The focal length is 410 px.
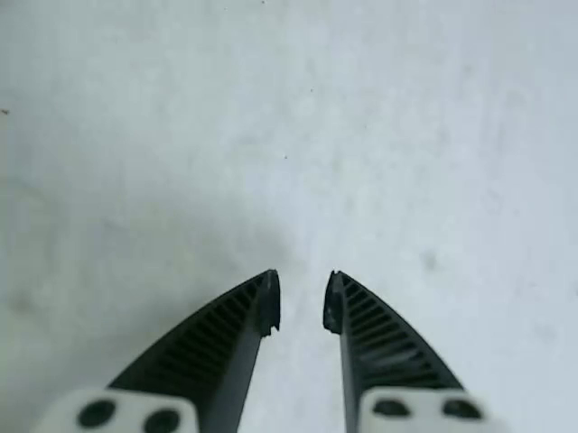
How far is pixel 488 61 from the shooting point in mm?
206

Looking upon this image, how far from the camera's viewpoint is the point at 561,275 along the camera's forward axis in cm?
22.4

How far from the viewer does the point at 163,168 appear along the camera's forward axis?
156mm

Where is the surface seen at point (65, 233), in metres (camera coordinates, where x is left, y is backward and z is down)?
(0.084, -0.147, 0.006)

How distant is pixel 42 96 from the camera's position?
0.478 feet

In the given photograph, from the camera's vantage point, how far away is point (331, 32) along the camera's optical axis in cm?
18.1

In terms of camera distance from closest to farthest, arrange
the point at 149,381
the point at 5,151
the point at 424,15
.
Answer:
the point at 149,381 < the point at 5,151 < the point at 424,15

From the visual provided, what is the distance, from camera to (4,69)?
0.14 meters

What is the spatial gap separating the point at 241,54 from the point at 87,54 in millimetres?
57

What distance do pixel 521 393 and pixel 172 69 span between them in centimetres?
23.1

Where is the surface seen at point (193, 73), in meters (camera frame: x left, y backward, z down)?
(0.042, -0.161, -0.057)

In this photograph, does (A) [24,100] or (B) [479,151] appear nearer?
(A) [24,100]

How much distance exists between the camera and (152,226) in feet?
0.51

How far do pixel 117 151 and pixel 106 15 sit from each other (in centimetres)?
5.1

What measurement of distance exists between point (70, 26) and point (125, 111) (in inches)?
1.40

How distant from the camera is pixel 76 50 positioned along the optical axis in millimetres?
149

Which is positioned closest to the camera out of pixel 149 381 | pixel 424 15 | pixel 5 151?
pixel 149 381

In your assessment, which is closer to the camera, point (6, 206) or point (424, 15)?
point (6, 206)

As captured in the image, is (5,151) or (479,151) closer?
(5,151)

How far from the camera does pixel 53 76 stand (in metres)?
0.15

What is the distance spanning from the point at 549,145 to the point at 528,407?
140 millimetres

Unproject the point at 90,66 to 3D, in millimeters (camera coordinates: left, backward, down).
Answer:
(77, -151, -56)

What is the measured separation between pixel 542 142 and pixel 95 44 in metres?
0.22
